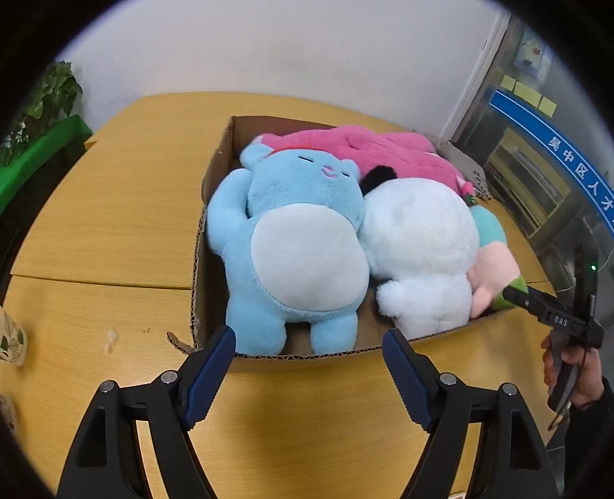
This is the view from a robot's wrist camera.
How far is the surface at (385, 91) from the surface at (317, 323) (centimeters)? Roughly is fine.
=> around 93 cm
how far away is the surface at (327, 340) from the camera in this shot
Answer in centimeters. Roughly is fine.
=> around 18 cm
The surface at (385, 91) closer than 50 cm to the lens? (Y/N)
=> N
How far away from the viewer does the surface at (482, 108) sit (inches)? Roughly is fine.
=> around 27 in
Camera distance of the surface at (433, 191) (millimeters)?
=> around 201 mm
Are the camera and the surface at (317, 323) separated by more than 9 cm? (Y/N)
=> Y
